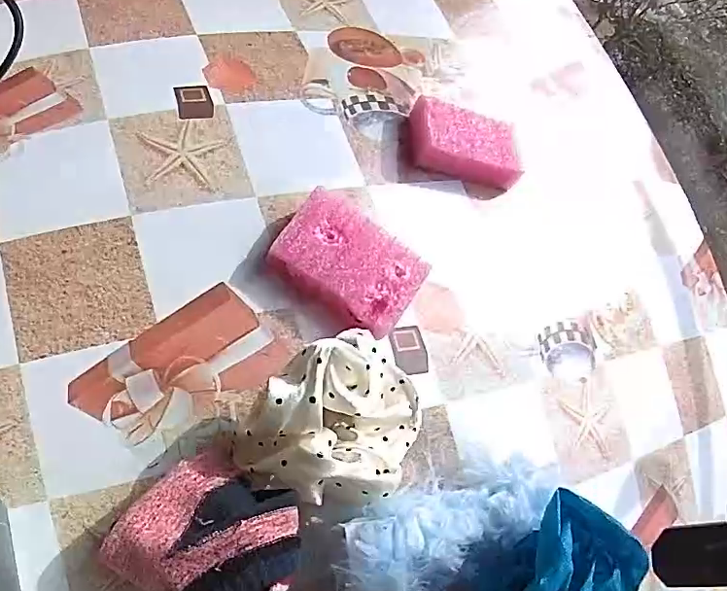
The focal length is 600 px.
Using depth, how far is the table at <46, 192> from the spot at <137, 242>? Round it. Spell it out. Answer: Five centimetres
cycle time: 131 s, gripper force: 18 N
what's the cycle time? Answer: 131 s
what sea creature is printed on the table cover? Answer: starfish
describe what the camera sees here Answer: Two pink sponges lie on a sunlit table with a checkered, printed cover, near a bunched dotted cloth item, a pink and dark striped fabric piece, something fluffy and light blue, and a teal piece of fabric.
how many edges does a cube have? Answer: 12 edges
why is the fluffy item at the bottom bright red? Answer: It isn't red, the fluffy item is light blue.
